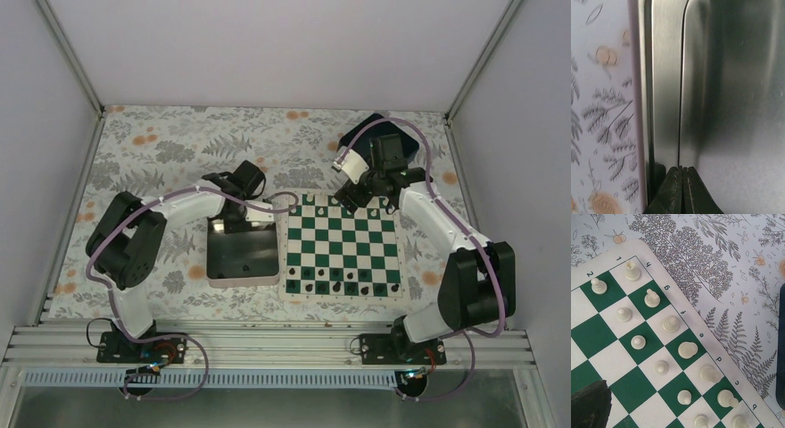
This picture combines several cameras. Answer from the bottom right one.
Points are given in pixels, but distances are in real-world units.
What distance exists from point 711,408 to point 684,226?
0.780 ft

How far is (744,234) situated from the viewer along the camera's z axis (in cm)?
27.3

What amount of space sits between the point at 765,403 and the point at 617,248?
27.0 cm

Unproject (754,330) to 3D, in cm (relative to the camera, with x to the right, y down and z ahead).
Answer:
(10.3, 1.2, 24.9)

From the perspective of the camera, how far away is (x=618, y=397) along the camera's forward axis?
213 mm

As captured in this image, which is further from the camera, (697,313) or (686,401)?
(697,313)

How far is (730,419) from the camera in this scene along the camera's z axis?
223mm

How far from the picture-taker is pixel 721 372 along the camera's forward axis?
0.231m

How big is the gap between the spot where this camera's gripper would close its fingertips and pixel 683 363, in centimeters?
13.4

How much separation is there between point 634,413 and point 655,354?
0.066 m

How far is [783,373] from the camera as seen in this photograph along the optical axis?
22.7 centimetres

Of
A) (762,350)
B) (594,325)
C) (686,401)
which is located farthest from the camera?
(762,350)

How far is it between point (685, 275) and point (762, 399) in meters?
0.188

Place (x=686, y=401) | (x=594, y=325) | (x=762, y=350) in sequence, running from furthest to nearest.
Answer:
(x=762, y=350), (x=594, y=325), (x=686, y=401)

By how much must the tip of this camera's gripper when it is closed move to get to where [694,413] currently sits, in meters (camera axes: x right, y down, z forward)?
(0.008, 0.072, 0.124)

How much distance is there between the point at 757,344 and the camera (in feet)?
0.806

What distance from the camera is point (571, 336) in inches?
8.58

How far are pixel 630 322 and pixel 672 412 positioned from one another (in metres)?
0.113

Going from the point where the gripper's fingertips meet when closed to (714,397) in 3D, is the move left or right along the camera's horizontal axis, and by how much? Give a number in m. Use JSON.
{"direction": "right", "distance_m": 0.031}

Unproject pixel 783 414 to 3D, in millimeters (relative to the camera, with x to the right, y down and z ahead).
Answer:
(138, 122, 233)

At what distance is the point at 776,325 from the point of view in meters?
0.255

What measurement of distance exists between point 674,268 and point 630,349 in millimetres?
115

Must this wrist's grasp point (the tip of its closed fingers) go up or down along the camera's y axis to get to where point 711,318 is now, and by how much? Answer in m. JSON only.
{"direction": "up", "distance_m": 0.038}

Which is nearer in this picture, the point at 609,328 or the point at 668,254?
the point at 609,328

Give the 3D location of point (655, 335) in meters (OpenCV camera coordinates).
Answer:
(-0.026, 0.017, 0.229)

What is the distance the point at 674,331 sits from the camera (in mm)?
231

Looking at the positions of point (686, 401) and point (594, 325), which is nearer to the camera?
point (686, 401)
